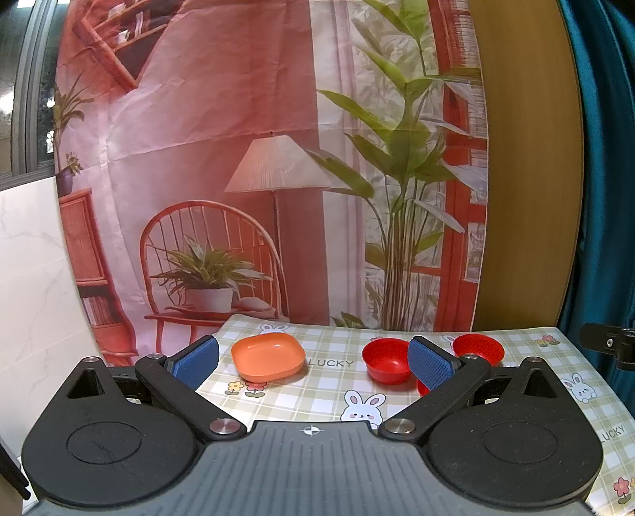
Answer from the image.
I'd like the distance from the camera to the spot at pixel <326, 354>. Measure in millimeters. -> 636 mm.
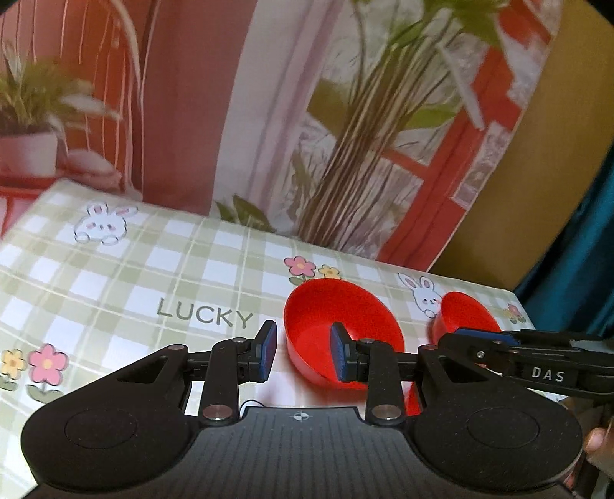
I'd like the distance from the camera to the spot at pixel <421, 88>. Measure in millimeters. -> 284 mm.
